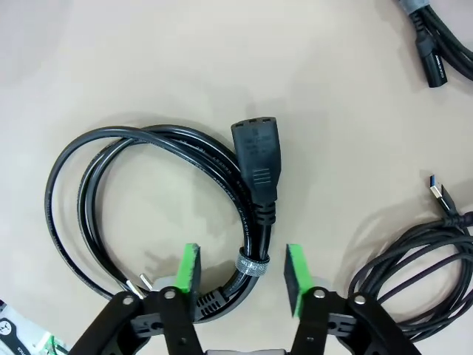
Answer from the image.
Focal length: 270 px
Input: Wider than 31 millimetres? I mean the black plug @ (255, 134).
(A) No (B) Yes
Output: (A)
